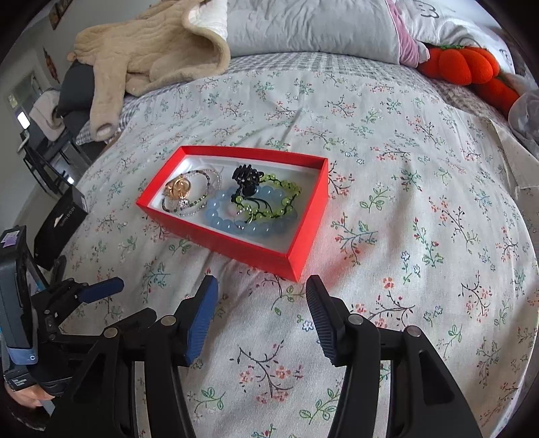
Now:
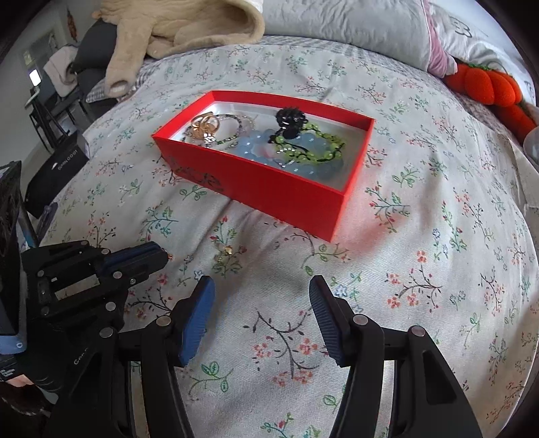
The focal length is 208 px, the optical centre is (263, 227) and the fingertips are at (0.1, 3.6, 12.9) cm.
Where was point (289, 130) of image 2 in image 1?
[247, 187]
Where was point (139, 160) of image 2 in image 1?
[131, 217]
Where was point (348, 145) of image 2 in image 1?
[304, 191]
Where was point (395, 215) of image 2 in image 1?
[361, 245]
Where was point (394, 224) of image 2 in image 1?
[359, 256]
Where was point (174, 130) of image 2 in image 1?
[152, 196]
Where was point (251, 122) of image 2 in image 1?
[218, 177]
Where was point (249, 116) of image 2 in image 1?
[216, 169]
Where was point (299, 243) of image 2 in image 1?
[268, 288]
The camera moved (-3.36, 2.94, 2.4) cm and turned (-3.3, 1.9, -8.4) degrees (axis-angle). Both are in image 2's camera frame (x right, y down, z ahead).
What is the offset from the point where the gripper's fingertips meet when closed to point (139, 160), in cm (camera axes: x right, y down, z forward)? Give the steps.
Match in image 1: (131, 217)
Lens distortion: too large to triangulate
Estimated depth ~ 22.3 cm
Right of the camera ~ -16.0 cm
Down from the camera ~ -8.7 cm
From the fingertips = (right, down, depth) - fingertips = (-16.0, -8.7, 22.3) - (0.1, 3.6, 12.9) = (-16.1, -12.3, 9.4) cm
Between the fingers? no
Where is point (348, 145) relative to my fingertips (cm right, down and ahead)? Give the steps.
Match in image 1: (304, 191)
Lens distortion: too large to triangulate
Estimated depth ~ 13.9 cm
Right of the camera ~ 6.5 cm
Down from the camera ~ -6.2 cm
From the fingertips = (right, down, depth) - fingertips = (6.5, -6.2, 13.9) - (0.1, 3.6, 12.9) = (6.4, -9.8, 1.0) cm
Between the fingers? no
